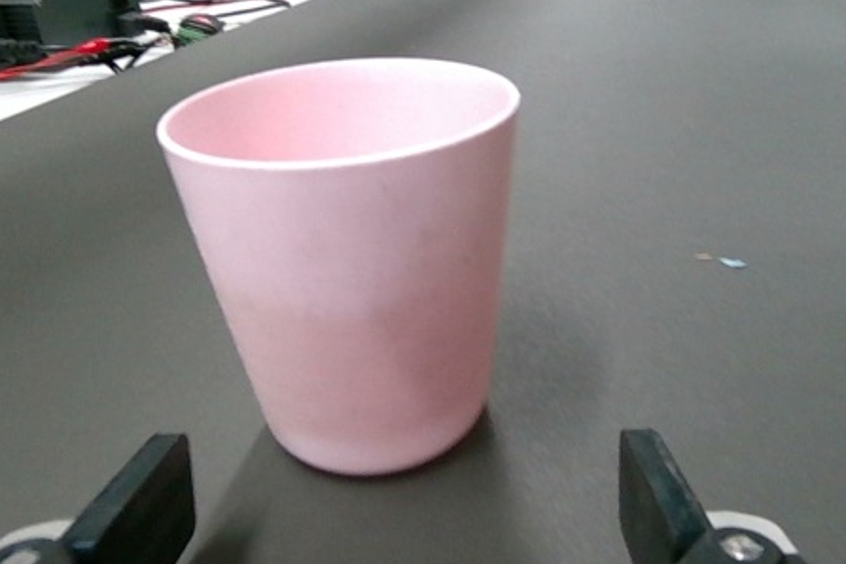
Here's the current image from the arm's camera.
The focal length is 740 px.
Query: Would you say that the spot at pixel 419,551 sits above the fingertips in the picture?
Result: no
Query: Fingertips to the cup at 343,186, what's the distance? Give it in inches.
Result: 3.0 in
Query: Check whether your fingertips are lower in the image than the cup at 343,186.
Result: yes
